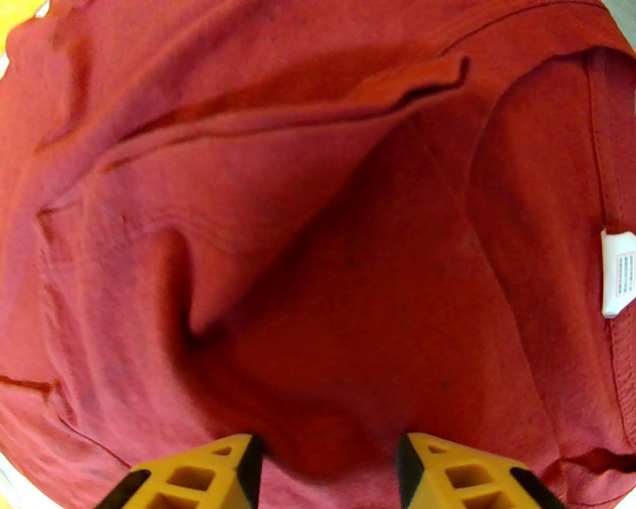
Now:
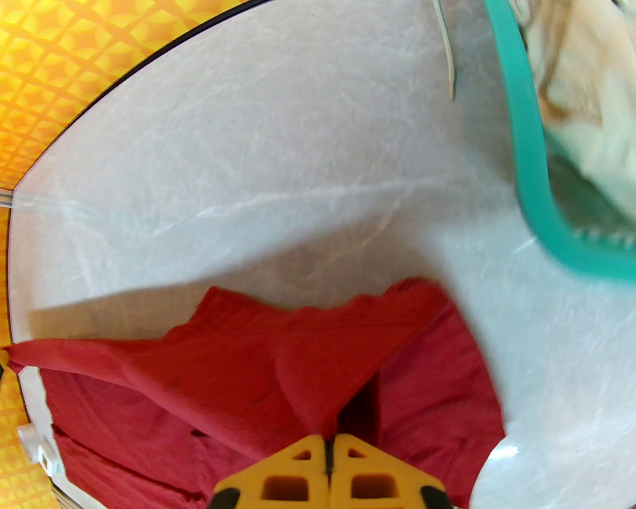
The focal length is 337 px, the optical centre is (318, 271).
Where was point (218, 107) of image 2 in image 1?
out of view
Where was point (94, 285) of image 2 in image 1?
out of view
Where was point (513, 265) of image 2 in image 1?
out of view
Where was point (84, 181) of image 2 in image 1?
out of view
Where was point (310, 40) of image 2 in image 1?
out of view
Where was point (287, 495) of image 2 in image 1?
on the gripper
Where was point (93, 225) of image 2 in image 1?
out of view
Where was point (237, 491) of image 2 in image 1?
on the gripper
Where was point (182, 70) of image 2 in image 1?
out of view
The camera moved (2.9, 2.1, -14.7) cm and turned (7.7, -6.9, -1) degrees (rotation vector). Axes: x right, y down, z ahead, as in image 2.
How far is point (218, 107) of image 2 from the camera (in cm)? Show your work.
Same point in image 1: out of view, so can't triangulate
Depth by eye ≈ 26.3 cm
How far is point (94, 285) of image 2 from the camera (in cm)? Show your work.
Same point in image 1: out of view, so can't triangulate
Depth by eye ≈ 30.9 cm
